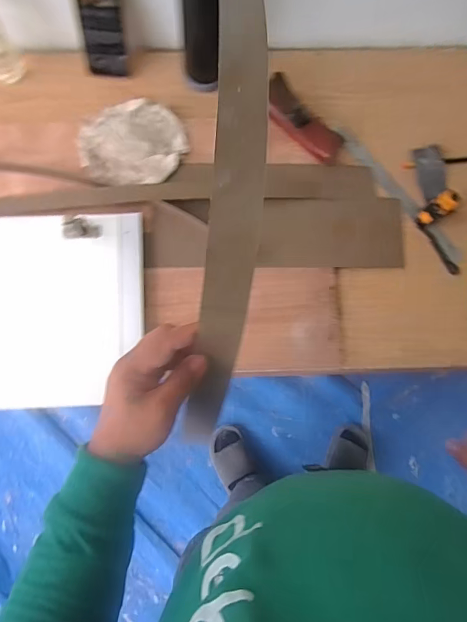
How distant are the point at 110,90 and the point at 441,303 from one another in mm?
720

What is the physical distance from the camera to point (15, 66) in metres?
0.791

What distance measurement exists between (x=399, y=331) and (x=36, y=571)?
0.642 meters

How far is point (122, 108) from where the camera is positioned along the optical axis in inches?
31.16

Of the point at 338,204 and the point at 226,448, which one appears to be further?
the point at 226,448

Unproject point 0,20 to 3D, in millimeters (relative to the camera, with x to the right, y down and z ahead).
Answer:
(-368, -456, 696)

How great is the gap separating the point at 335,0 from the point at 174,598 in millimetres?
1051

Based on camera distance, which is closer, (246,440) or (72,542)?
(72,542)

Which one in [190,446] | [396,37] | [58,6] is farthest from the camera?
[190,446]

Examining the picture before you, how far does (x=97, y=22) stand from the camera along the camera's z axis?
0.742 metres

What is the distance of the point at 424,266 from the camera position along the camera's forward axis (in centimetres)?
78.2

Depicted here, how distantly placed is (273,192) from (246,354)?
11.00 inches

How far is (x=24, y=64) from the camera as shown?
2.618 ft

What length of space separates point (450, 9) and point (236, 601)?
1048 mm

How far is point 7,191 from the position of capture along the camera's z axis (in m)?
0.753

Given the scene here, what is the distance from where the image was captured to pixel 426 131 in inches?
33.17

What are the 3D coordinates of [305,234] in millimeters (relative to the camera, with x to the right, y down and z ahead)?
(125, -132, 768)

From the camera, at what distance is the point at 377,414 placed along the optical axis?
1.330 meters

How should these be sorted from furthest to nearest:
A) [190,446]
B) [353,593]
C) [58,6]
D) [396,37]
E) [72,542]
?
[190,446]
[396,37]
[58,6]
[72,542]
[353,593]

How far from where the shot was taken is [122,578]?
0.355 meters

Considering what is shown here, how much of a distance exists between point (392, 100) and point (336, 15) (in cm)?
22.9

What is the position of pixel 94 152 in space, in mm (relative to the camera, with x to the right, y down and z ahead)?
(-241, -273, 754)

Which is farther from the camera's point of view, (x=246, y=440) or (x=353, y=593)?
(x=246, y=440)
